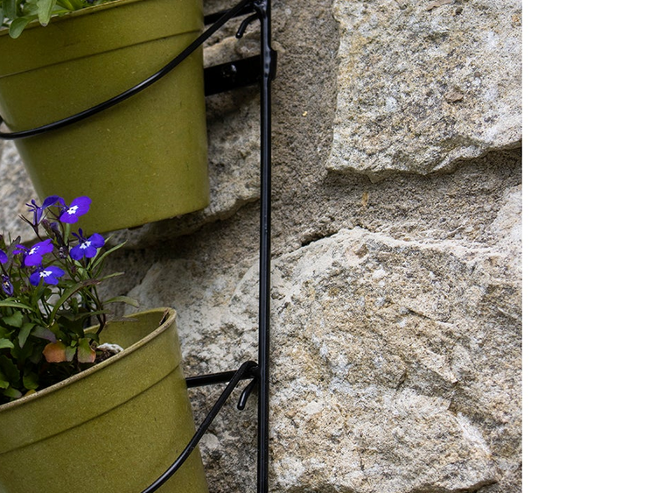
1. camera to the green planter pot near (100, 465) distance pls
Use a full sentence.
The z-distance from the camera to the green planter pot near (100, 465) is 27.9 inches.
